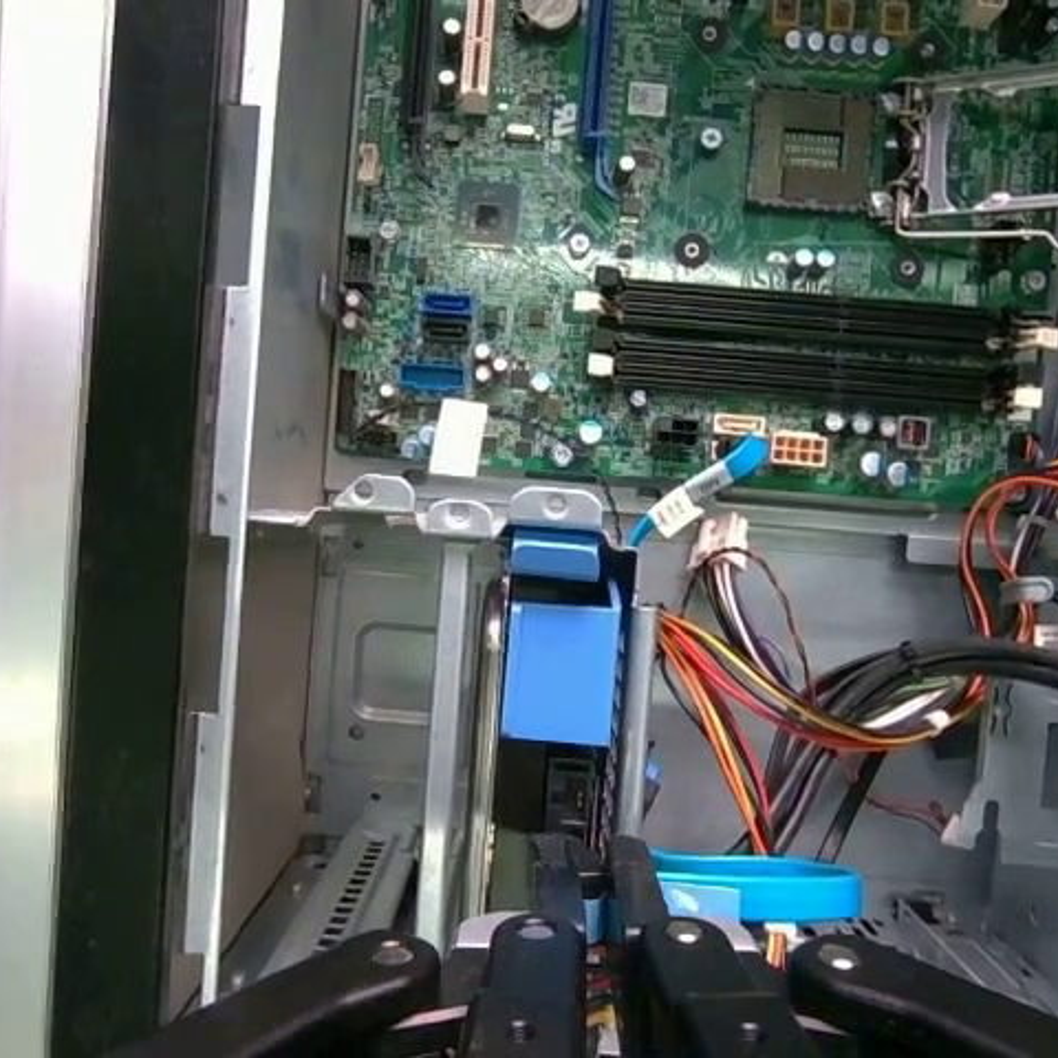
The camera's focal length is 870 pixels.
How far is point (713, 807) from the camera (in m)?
0.320
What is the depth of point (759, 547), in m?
0.313
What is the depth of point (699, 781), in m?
0.321
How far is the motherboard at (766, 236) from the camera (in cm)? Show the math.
True size ≈ 24.4 cm
Opposite edges: (349, 207), (1055, 257)
Size in the image = √((1055 − 349)² + (257 − 207)²) = 708 px
Depth = focal length × true size ÷ size in the image = 870 × 24.4 ÷ 708 = 30.0 cm
